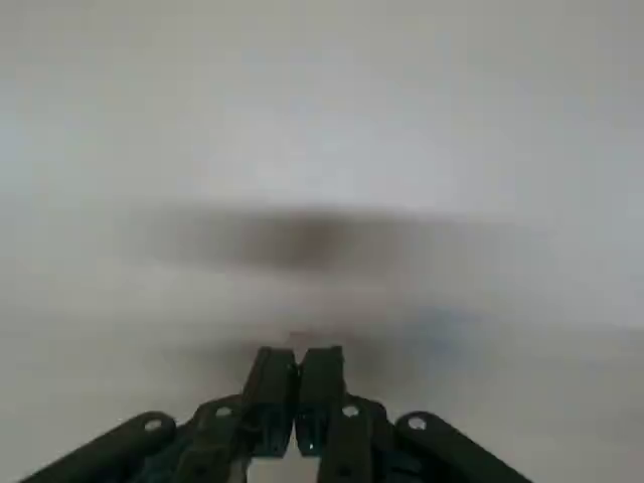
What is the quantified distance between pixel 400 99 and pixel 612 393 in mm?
189

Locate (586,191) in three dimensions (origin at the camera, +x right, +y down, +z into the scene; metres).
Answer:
(0.130, -0.027, 0.192)

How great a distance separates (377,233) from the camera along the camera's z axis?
195mm

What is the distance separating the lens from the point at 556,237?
195 mm

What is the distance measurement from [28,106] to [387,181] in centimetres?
18.0

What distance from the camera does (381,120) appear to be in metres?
0.189

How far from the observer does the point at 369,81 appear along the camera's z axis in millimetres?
187

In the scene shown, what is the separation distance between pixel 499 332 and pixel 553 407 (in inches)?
2.02

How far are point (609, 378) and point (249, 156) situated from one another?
21.9 cm

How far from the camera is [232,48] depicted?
185 millimetres

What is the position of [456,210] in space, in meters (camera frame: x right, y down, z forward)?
(0.065, -0.017, 0.193)

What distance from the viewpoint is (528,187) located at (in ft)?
0.629

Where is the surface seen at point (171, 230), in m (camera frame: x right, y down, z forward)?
(-0.077, -0.007, 0.195)

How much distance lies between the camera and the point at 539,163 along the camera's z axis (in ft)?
0.625

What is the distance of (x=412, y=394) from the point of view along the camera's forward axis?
0.670ft

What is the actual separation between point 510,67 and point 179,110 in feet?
0.529

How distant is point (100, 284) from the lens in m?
0.199

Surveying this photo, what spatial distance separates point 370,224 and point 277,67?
8.8cm
